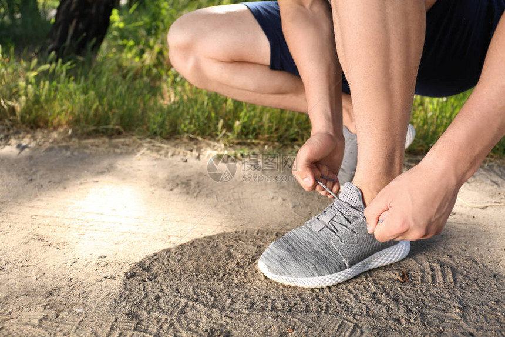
### What's the distance between the spot at pixel <39, 209> and the gray sneaker at <329, 247>? Reply in plain English.
roughly 0.6 meters

### what's the real distance the white rubber sole at <347, 273> to the spot at pixel <286, 61>
Reply in plain English.
They're about 0.5 meters apart.

### Report the point-to-point distance between the spot at pixel <239, 163> and the spot at pixel <226, 260>. Reply in plain English.
That's roughly 0.5 meters.

### Compute the depth of the spot at pixel <226, 260> in camera coordinates. Reply in plain English.
1.3 meters or so.

### Let me know the depth of the gray sneaker at <329, 247>. Reply in plain English.
That's 1.3 meters.

